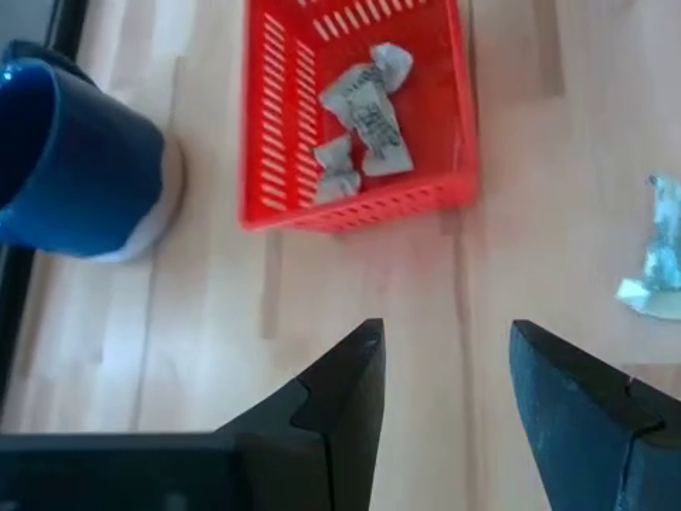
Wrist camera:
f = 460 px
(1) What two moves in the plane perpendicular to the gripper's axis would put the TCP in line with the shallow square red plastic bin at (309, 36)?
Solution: 6.9 cm left, 8.8 cm up
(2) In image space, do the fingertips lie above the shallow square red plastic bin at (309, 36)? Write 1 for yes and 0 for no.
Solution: 0
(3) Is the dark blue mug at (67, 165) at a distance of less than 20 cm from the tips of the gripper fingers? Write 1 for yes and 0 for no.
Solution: 0
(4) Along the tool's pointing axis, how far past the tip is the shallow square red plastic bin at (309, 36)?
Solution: 20.9 cm
